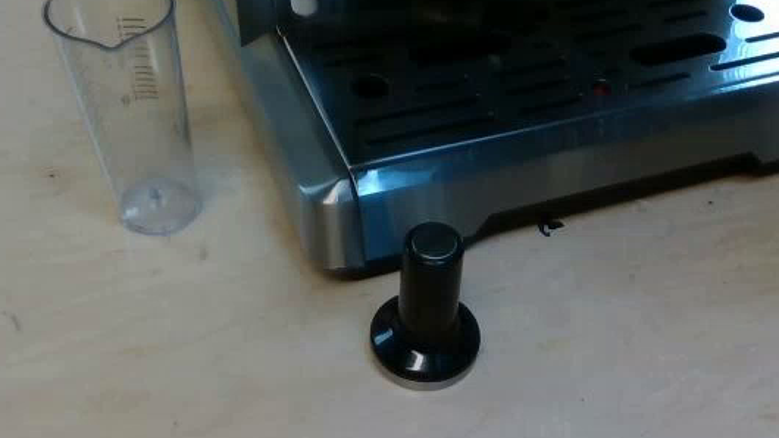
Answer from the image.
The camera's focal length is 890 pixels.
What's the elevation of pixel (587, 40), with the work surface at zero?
55 mm.
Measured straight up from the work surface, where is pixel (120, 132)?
65 mm.
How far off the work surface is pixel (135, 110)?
76 mm.
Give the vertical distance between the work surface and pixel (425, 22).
56 mm.
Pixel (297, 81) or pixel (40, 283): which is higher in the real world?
Pixel (297, 81).
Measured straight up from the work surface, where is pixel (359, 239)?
29 mm.
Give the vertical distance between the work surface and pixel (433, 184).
49 mm.
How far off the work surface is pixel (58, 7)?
107 mm.
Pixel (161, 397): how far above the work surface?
0 mm.
